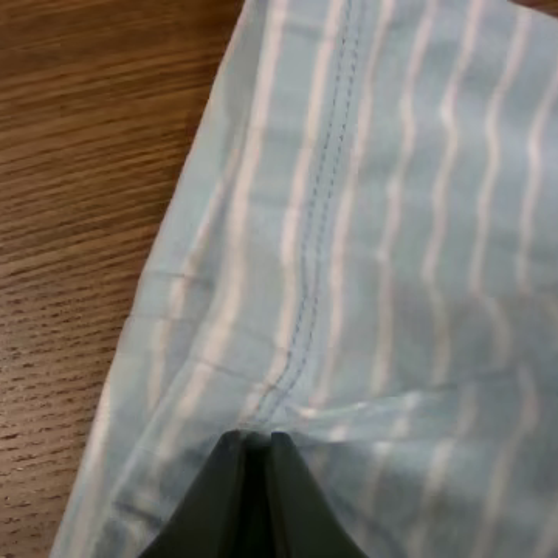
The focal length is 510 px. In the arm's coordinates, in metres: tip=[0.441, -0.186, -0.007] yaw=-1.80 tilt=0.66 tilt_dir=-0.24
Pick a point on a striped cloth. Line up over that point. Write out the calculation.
Striped cloth: pixel (447, 289)
Spot straight below the gripper: (254, 454)
Offset right in the picture ≈ 0.041 m
Offset up in the picture ≈ 0.033 m
Picture right, in the arm's axes = (cos(yaw), sin(yaw)) = (cos(-1.80), sin(-1.80)) = (-0.227, -0.974)
Picture up, in the arm's axes = (-sin(yaw), cos(yaw)) = (0.974, -0.227)
Move = offset right * picture right + offset up * picture up = 0.041 * (-0.227, -0.974) + 0.033 * (0.974, -0.227) = (0.023, -0.047) m
Goal = tip + move = (0.441, -0.186) + (0.023, -0.047) = (0.464, -0.233) m
Distance to move = sqrt(0.023^2 + (-0.047)^2) = 0.052 m
Already lined up (within 0.02 m)? 0.052 >= 0.02, so no
